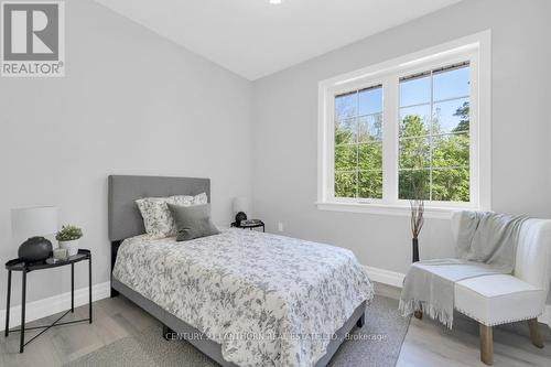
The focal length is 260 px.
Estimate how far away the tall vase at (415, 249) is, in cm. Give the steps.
Edges: (415, 237), (415, 262)
Physical span ≈ 23.6 cm
Span in pixels = 262 − 237 = 25 px
Depth = focal length × physical span / span in pixels = 260 × 23.6 / 25 = 245.4 cm
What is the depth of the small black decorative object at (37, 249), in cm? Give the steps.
Edges: (18, 249), (53, 249)
Physical span ≈ 24.6 cm
Span in pixels = 53 − 18 = 35 px
Depth = focal length × physical span / span in pixels = 260 × 24.6 / 35 = 182.7 cm
